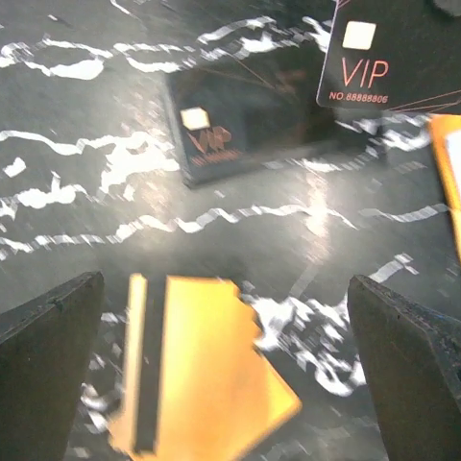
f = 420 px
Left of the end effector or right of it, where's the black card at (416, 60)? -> Right.
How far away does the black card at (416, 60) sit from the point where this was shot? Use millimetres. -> 154 mm.
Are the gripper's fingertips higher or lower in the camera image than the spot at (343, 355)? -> Higher.
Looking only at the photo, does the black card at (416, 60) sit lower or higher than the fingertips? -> Higher.
